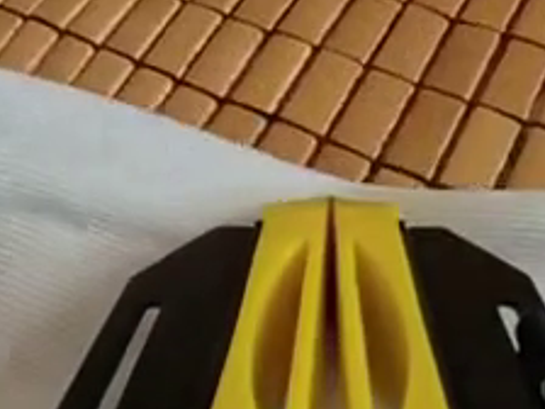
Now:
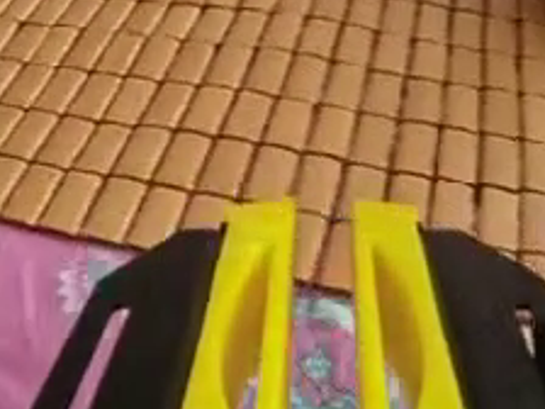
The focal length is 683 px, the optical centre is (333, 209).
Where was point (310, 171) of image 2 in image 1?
out of view
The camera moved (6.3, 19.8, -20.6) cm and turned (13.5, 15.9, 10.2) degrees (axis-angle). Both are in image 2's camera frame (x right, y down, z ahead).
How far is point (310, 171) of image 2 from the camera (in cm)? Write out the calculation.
Same point in image 1: out of view, so can't triangulate
Estimated depth ≈ 39.4 cm
